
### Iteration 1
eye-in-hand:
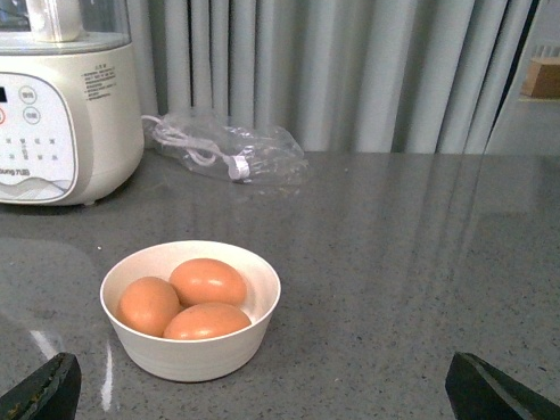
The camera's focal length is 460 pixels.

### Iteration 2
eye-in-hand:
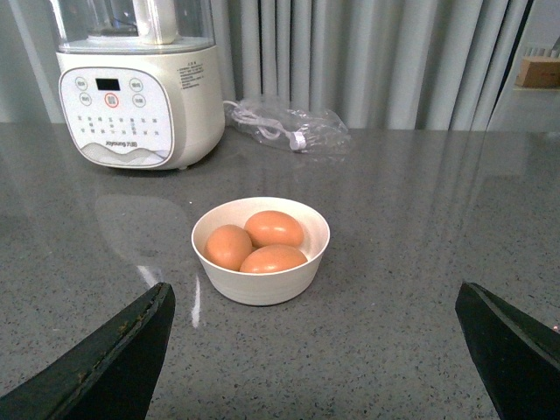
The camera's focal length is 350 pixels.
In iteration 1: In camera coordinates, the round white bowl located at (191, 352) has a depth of 26 cm.
